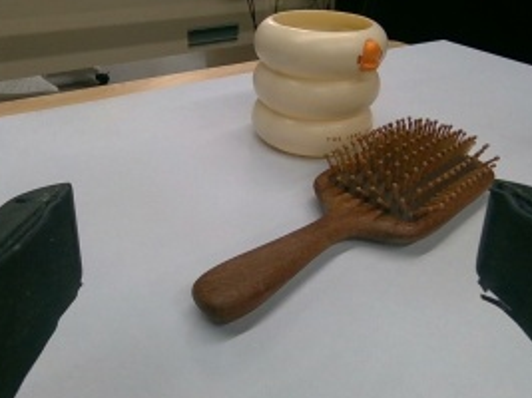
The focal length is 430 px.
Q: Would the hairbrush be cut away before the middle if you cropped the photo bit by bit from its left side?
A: no
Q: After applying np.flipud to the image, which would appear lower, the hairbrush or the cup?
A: the cup
